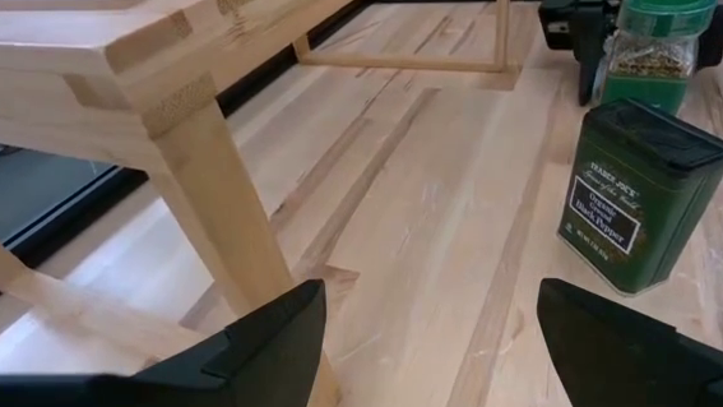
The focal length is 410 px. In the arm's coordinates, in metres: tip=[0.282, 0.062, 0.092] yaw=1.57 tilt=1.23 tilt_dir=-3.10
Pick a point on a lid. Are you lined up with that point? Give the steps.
Lid: pixel (654, 15)
Going straight down, the gripper lands: below the picture
Gap right in the picture ≈ 0.137 m
Gap up in the picture ≈ 0.170 m
Picture right, in the arm's axes = (cos(yaw), sin(yaw)) = (cos(1.57), sin(1.57)) = (0.001, 1.000)
Picture up, in the arm's axes = (-sin(yaw), cos(yaw)) = (-1.000, 0.001)
Move = gap right × picture right + gap up × picture up = 0.137 × (0.001, 1.000) + 0.170 × (-1.000, 0.001) = (-0.170, 0.137) m
Target = tip + move = (0.282, 0.062) + (-0.170, 0.137) = (0.112, 0.199) m
Length of the move = √((-0.170)² + 0.137²) = 0.218 m
Lined up (within 0.02 m)? 0.218 ≥ 0.02, so no
